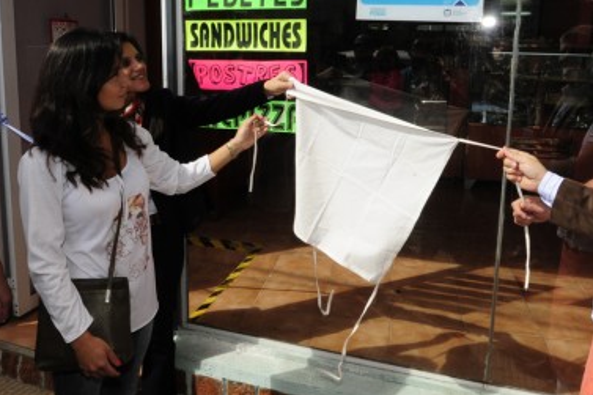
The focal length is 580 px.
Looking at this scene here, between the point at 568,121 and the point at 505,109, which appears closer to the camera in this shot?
the point at 505,109

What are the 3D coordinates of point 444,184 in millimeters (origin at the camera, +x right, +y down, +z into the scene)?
(1104, -98, 4273)

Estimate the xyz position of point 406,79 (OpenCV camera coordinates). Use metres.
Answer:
(0.61, -0.65, 3.14)

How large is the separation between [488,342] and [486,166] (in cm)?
115

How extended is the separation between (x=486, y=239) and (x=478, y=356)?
1.38m

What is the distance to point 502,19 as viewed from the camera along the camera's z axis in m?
2.80

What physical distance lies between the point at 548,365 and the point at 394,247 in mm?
1441

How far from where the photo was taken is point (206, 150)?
10.9 feet

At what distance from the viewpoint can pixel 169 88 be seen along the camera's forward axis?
9.41 ft

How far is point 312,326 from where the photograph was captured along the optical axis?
363 centimetres

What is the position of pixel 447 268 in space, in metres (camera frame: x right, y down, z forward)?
(1.18, 0.54, 4.50)

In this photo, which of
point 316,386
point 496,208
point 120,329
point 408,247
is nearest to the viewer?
point 120,329

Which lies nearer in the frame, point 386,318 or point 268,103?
point 268,103

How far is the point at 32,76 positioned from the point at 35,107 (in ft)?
7.11

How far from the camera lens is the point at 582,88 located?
3667 millimetres

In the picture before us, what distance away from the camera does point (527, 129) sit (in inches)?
138

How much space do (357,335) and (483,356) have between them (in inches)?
27.9

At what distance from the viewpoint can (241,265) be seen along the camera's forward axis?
4.54m

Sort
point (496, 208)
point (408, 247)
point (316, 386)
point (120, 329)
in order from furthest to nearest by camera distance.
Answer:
1. point (408, 247)
2. point (496, 208)
3. point (316, 386)
4. point (120, 329)

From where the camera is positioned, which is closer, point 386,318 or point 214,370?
point 214,370

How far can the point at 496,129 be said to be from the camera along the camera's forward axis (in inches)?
127

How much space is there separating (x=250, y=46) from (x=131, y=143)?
3.67 ft

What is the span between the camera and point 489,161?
12.0ft
